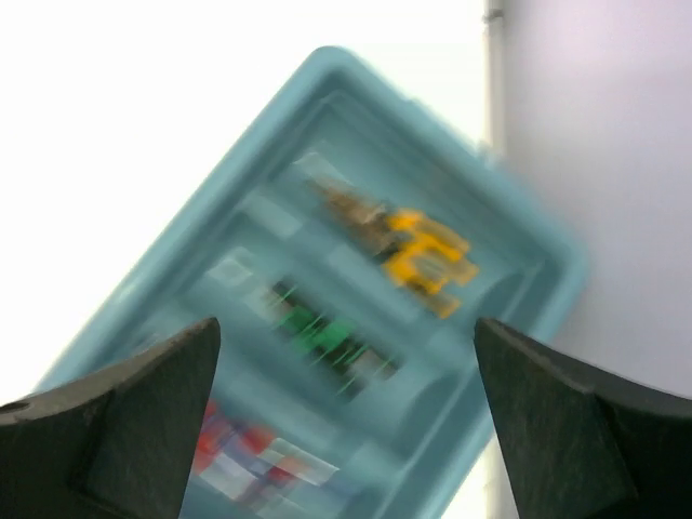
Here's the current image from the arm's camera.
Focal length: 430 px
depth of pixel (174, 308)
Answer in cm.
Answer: 33.0 centimeters.
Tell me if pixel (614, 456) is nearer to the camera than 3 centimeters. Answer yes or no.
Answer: No.
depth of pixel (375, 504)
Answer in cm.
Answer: 37.1 centimeters.
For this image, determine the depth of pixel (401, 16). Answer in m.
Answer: 0.438 meters.
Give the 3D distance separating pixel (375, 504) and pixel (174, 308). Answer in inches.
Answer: 9.5 inches.
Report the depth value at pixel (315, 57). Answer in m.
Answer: 0.327 meters.
